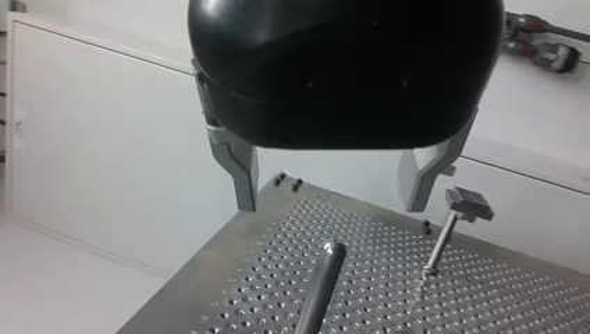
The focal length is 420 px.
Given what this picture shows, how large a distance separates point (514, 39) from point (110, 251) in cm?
139.6

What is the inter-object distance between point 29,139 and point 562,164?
5.303ft

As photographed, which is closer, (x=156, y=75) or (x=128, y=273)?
(x=156, y=75)

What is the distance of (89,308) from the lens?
1.218 m

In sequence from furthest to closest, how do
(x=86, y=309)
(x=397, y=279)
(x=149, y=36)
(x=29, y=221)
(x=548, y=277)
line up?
(x=29, y=221), (x=149, y=36), (x=86, y=309), (x=548, y=277), (x=397, y=279)

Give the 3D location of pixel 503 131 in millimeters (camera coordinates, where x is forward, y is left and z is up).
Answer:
(1206, -577, 138)

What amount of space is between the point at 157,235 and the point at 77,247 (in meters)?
0.322

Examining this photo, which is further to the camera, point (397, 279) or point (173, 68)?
point (173, 68)

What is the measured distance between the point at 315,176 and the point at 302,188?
494 mm

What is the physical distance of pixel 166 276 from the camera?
1403 mm

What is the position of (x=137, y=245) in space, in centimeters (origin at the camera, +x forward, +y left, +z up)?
(139.7, 53.6, -21.6)

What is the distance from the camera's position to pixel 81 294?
1259 millimetres

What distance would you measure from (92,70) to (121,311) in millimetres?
714

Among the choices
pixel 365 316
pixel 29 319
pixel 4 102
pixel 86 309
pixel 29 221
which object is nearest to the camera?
pixel 365 316

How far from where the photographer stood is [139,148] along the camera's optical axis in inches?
50.94

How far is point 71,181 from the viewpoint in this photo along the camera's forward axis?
1.393 m

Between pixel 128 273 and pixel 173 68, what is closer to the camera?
pixel 173 68

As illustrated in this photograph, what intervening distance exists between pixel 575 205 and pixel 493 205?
186 millimetres

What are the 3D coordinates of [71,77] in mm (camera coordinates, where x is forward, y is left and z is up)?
(1284, 690, 311)

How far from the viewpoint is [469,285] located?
1.706ft

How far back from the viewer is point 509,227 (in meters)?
1.094

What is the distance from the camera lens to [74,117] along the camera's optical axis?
1324mm

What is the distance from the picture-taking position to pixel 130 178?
133.3 cm
